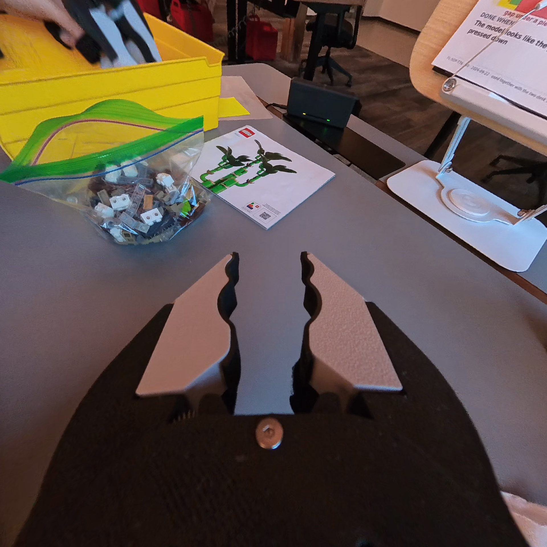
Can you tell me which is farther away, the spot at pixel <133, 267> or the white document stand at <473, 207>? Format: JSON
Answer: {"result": "white document stand at <473, 207>"}
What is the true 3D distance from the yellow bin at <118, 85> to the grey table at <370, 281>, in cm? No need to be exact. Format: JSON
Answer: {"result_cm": 37}
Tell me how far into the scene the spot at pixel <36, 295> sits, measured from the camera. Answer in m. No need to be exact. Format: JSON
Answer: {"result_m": 0.21}
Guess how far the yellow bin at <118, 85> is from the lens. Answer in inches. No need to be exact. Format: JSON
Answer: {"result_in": 11}
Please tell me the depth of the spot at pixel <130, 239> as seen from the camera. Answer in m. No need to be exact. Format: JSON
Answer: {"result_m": 0.23}
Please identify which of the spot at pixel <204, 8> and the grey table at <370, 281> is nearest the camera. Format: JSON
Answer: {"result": "grey table at <370, 281>"}
